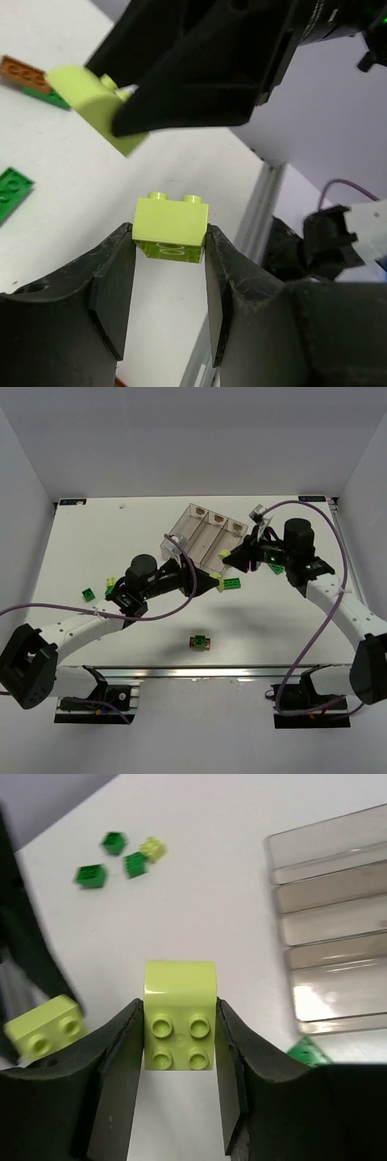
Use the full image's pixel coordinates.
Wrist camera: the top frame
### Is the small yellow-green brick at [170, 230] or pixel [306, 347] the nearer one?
pixel [306, 347]

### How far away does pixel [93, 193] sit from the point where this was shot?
15.7 in

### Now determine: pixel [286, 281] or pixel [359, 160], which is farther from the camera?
pixel [359, 160]

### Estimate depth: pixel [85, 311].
2.8 in

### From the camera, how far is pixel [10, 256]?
12.1 in

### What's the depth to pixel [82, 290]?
2.8 in

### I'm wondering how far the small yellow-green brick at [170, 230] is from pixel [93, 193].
11.4 in

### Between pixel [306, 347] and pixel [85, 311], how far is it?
2.0 in

